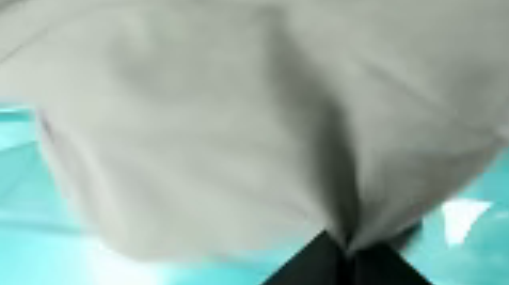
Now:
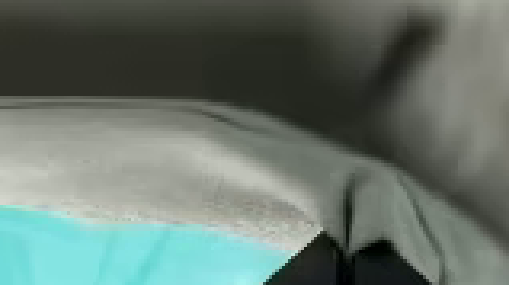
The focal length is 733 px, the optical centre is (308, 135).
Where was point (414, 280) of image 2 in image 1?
on the gripper
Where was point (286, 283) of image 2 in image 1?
on the gripper
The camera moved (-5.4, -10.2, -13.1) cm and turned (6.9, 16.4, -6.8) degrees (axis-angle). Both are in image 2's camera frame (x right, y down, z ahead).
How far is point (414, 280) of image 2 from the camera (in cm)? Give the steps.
Same point in image 1: it moves with the camera, so can't triangulate
Depth ≈ 13.8 cm
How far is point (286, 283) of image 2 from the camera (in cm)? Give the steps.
Same point in image 1: it moves with the camera, so can't triangulate
Depth ≈ 13.3 cm
